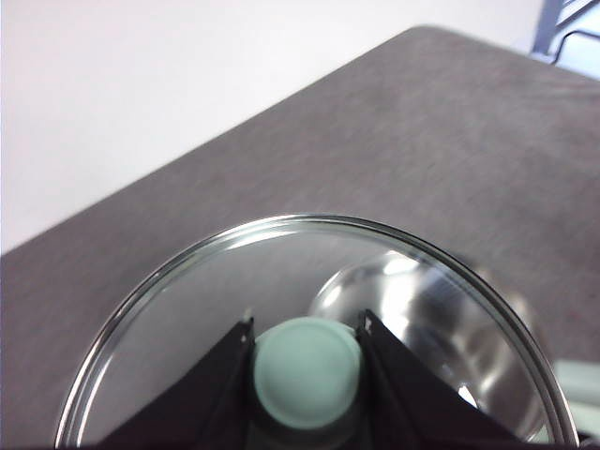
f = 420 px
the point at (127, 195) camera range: 61 cm
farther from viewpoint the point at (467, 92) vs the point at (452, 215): The point at (467, 92)
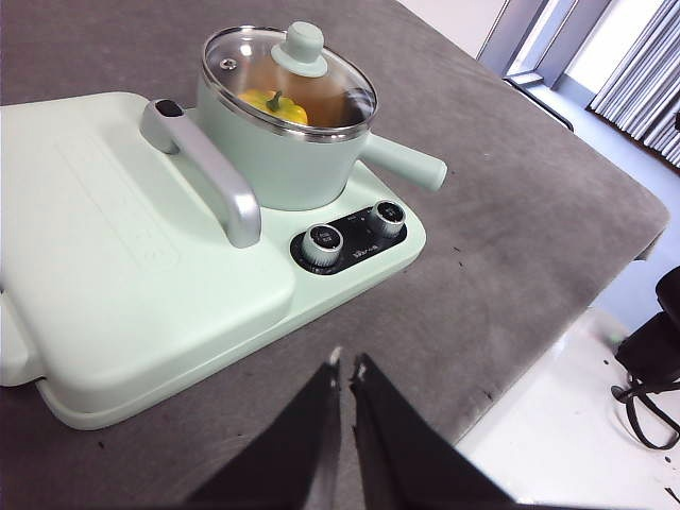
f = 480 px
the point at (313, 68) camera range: 40 cm
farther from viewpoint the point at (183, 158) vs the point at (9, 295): The point at (183, 158)
